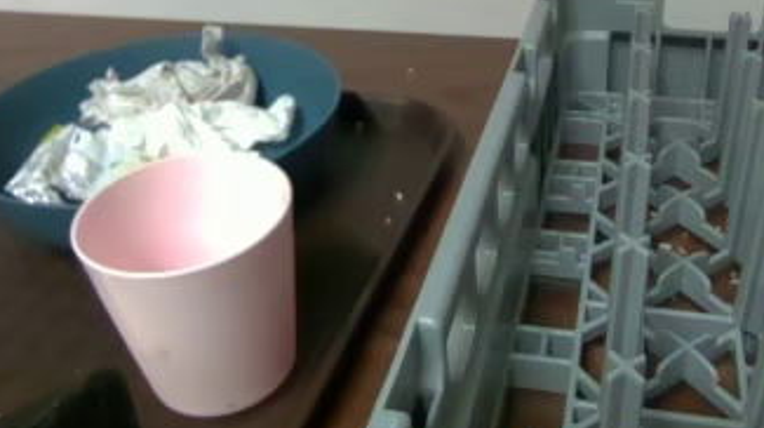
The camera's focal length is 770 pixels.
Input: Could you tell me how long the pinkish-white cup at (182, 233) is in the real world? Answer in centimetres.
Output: about 9.8 centimetres
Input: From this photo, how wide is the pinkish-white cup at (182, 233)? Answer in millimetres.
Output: about 66 millimetres
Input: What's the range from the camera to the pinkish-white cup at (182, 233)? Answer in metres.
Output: about 0.308 metres
